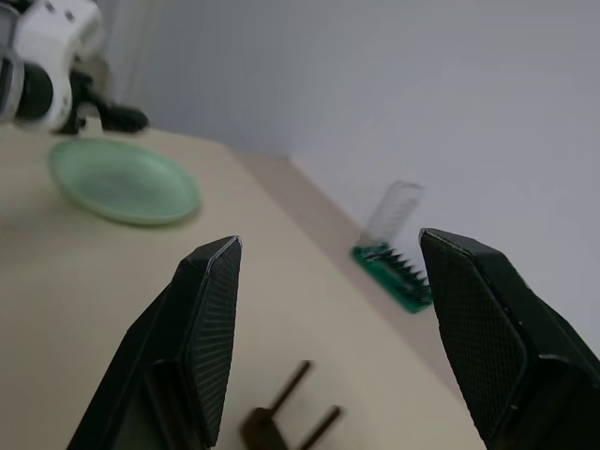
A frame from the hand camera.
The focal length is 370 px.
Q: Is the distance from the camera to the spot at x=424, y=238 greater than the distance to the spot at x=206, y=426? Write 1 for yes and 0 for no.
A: 1
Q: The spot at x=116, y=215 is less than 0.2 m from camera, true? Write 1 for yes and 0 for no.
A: 0
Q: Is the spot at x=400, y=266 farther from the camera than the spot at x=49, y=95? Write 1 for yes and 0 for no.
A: 1
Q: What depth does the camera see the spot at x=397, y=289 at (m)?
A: 0.626
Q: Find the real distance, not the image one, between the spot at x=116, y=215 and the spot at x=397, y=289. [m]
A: 0.445
